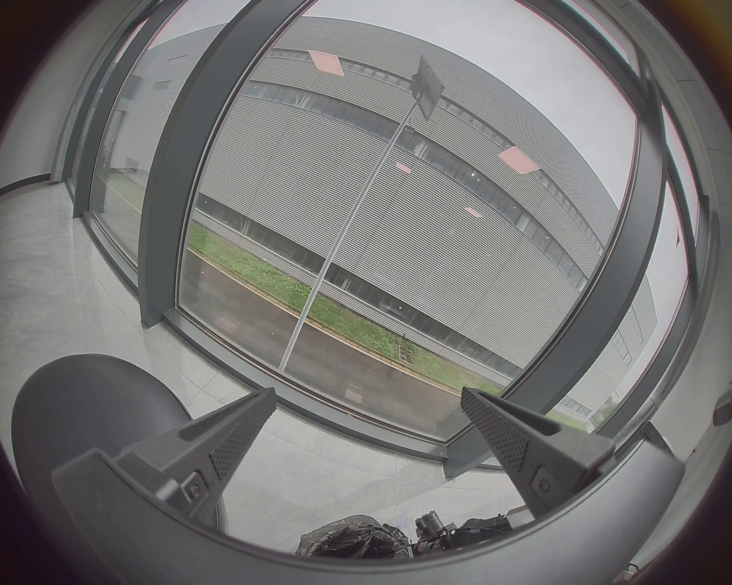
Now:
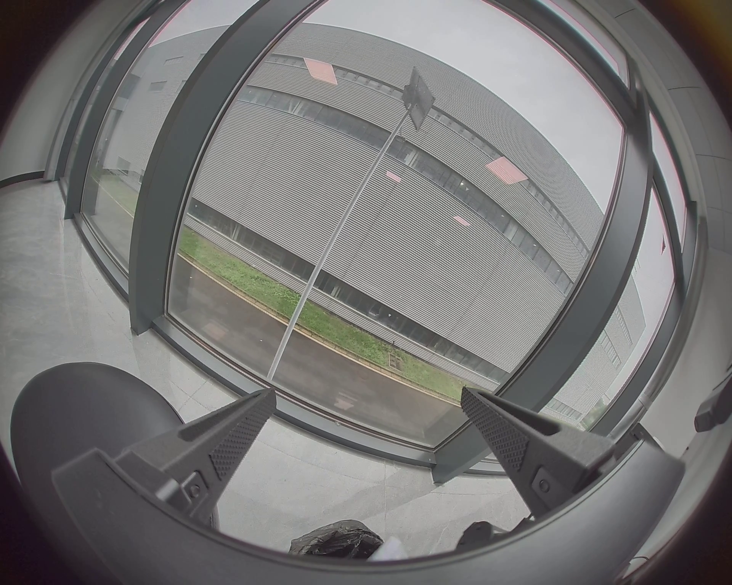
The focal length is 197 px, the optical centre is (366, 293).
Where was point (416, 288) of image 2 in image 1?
[427, 281]
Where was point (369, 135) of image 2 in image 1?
[378, 127]
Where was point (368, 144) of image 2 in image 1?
[377, 136]
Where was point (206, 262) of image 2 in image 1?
[216, 256]
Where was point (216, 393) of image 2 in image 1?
[227, 385]
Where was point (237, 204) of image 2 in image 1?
[246, 199]
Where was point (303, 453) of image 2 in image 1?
[314, 445]
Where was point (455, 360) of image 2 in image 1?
[466, 353]
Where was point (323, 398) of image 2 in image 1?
[335, 390]
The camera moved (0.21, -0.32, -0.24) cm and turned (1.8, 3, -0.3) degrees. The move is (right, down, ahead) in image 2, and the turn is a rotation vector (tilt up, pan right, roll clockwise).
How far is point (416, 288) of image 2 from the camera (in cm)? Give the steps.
Match in image 1: (427, 281)
Lens distortion: small
With the camera's turn undone = (427, 281) rotated by (-1.8, -3, 0.3) degrees = (416, 288)
Parallax in x = 416 − 416 = 0 px, too small to triangulate
Estimated depth ≈ 56.3 cm
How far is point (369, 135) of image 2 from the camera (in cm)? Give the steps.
Match in image 1: (378, 127)
Lens distortion: too large to triangulate
Estimated depth ≈ 44.7 cm
